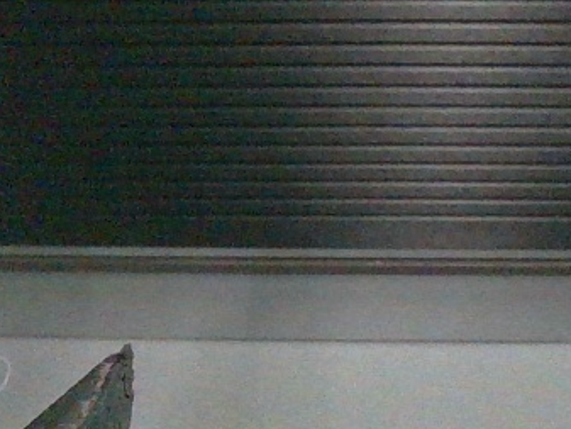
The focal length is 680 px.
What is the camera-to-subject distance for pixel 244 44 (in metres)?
0.699

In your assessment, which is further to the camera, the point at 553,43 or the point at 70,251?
the point at 70,251

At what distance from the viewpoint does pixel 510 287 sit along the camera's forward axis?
2.794 feet

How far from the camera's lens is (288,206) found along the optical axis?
0.785 metres

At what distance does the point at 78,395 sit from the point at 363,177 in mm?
685

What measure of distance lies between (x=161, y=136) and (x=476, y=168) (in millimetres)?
347

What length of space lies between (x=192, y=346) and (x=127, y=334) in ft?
0.293

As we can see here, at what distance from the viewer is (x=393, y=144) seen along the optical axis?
0.742m

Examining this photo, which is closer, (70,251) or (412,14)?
(412,14)

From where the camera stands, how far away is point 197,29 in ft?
2.263

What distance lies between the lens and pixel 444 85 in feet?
2.298

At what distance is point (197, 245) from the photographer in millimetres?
814

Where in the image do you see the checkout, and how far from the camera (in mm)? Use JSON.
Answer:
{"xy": [329, 34], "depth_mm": 687}

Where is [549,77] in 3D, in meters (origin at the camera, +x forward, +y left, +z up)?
(0.680, -0.273, 0.142)

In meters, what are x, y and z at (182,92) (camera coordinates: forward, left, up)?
(0.723, 0.106, 0.128)

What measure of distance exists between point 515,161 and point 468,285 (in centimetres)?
19.7

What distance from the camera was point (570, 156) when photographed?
2.372 ft
